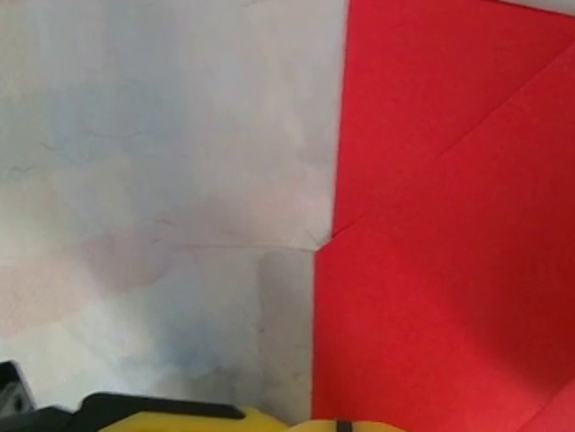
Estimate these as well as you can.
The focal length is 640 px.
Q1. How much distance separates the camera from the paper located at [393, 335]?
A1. Around 0.124 m.

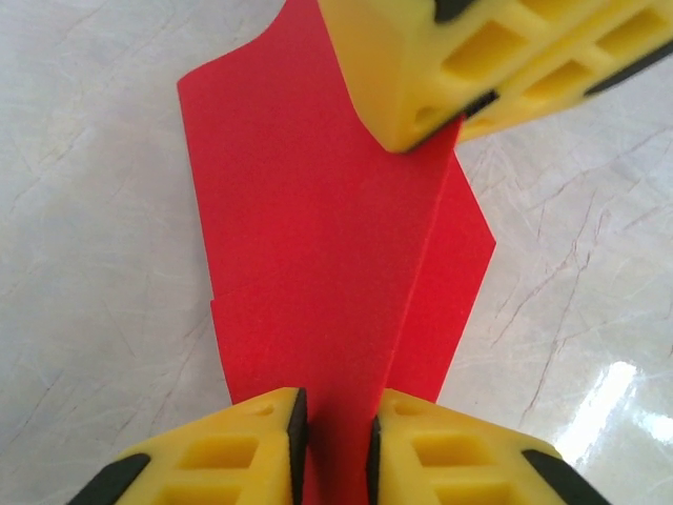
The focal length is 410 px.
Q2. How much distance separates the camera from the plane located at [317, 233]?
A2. Around 0.126 m.

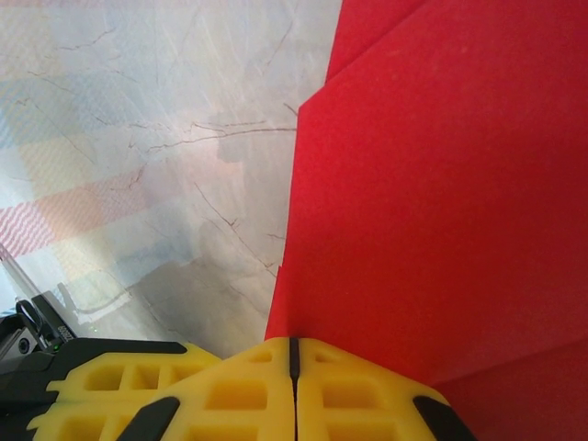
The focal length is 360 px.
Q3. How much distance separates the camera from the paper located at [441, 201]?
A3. Around 0.054 m.

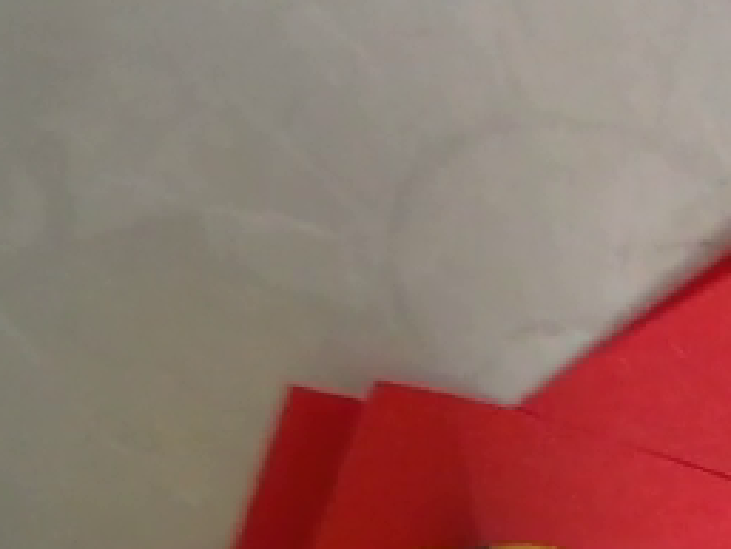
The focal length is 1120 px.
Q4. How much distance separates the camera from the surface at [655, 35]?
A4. Around 0.091 m.

